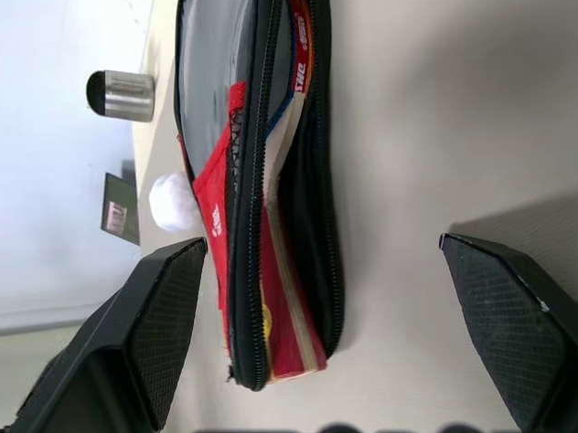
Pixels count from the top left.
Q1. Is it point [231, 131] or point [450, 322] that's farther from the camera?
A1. Point [231, 131] is the more distant one.

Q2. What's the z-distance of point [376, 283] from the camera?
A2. I'd say 12.6 cm.

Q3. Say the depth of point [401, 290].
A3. 11.6 cm or so.

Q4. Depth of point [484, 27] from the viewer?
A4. Somewhere near 9.1 cm.

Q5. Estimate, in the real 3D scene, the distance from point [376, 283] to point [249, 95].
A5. Looks like 7.9 cm.

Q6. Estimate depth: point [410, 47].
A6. Approximately 10.9 cm.

